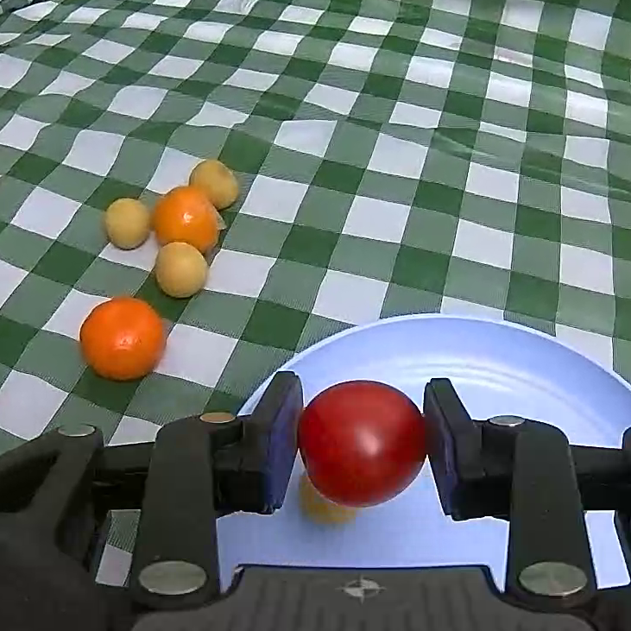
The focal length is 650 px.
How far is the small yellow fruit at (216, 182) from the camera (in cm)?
38.8
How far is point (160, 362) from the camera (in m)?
0.289
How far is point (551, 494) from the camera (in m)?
0.075
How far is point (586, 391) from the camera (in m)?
0.281
